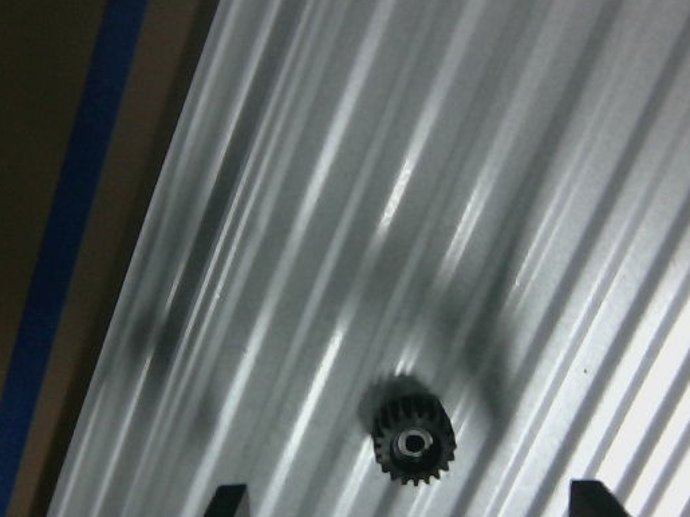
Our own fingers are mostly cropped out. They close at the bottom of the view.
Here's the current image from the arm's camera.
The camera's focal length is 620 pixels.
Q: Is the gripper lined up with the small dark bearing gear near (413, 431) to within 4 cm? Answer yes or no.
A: Yes
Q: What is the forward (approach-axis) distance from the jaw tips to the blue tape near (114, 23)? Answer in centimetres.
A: 0.5
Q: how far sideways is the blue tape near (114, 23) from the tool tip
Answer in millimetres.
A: 73 to the left
